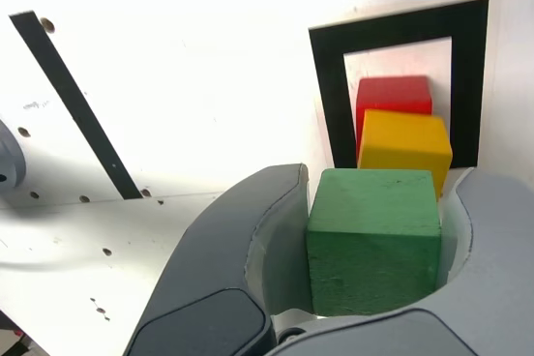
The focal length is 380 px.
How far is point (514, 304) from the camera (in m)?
0.061
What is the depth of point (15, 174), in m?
0.315
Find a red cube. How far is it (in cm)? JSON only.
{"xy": [388, 93], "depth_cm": 20.8}
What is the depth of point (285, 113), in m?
0.253
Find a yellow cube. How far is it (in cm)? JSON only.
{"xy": [399, 139], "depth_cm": 17.3}
